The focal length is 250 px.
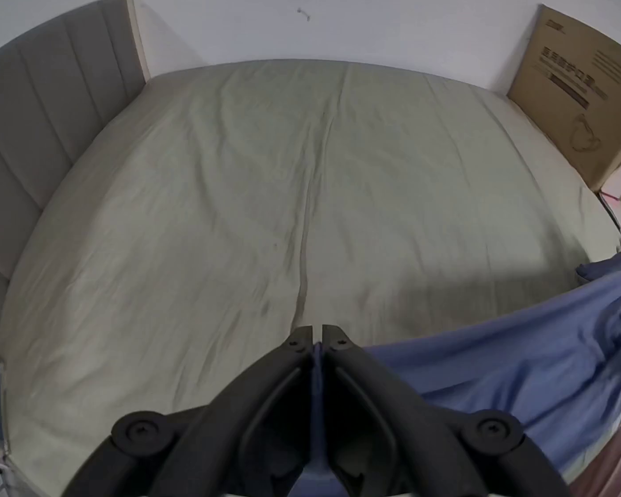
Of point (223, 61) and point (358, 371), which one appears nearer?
point (358, 371)

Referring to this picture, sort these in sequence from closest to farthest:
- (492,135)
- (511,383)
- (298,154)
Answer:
(511,383) → (298,154) → (492,135)

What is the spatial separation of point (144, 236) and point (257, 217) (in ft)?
0.53

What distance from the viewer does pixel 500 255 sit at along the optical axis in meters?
0.30

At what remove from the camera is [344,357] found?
85 mm

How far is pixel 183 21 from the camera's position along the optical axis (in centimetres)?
51.7

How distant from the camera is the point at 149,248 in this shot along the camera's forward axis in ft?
0.94

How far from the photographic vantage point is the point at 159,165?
36.9cm

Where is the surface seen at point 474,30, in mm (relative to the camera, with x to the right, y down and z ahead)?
(599, -772, 538)

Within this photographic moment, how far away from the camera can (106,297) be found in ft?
0.81

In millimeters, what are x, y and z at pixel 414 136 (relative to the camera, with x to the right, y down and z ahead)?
(208, -220, 440)

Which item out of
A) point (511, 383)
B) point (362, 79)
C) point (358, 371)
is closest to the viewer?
point (358, 371)

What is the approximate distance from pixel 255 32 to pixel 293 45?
136 mm

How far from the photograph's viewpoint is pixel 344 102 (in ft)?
1.64

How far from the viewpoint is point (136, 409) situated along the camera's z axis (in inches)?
7.43

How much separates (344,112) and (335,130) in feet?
0.27

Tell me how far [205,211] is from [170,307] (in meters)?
0.14

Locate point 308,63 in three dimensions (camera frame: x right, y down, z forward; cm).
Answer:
(-0.8, -58.1, 65.1)

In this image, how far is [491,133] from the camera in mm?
497

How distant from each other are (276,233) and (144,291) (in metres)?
0.18

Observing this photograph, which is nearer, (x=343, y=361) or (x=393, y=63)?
(x=343, y=361)

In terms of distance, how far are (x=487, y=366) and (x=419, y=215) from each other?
23.0cm

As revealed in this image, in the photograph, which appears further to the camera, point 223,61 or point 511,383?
point 223,61
